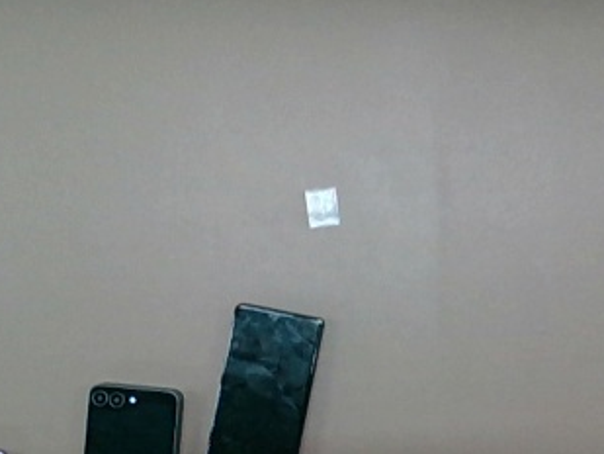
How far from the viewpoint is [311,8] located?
2.061 ft

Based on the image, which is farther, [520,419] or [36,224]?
[36,224]

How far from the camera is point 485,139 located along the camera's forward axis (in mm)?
607

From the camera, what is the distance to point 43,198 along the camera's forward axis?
63.5 centimetres

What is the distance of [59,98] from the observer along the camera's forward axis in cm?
64.0

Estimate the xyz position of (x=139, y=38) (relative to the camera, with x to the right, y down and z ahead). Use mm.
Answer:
(-126, -146, 638)

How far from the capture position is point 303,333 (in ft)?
1.966

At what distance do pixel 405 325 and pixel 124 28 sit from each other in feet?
1.062

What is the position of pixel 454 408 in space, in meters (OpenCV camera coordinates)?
(0.123, 0.145, 0.591)

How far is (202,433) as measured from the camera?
0.608m

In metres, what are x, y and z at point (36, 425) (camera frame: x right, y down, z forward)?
(-0.214, 0.161, 0.620)

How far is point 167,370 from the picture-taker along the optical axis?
2.018ft

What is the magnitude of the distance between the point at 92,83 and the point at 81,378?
235 mm

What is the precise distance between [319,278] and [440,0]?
0.240 metres

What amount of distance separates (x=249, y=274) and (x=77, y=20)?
241 millimetres

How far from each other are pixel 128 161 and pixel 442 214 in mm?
254

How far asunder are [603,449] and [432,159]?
27.2cm

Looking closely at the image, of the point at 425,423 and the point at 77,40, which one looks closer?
the point at 425,423

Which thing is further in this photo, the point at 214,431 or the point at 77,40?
the point at 77,40

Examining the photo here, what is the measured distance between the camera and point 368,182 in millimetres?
613

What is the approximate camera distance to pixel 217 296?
61.6cm
